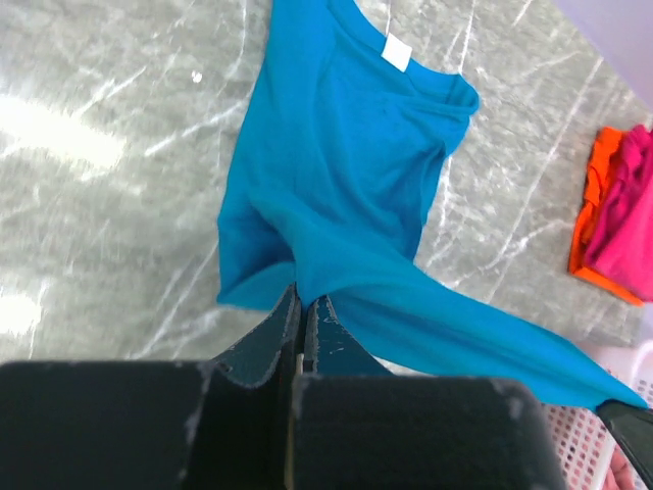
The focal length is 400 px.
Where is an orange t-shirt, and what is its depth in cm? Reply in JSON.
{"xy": [604, 162], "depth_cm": 51.9}
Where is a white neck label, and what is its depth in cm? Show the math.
Location: (395, 53)
Endpoints: (385, 44), (408, 61)
Span in pixels = sqrt((408 - 385)^2 + (61 - 44)^2) = 29 px
Real span ≈ 2.7 cm
Depth = focal length * real span / span in pixels = 400 * 2.7 / 29 = 37.2 cm
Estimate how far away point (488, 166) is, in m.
0.440
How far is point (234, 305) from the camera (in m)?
0.318
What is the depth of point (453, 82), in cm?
38.2
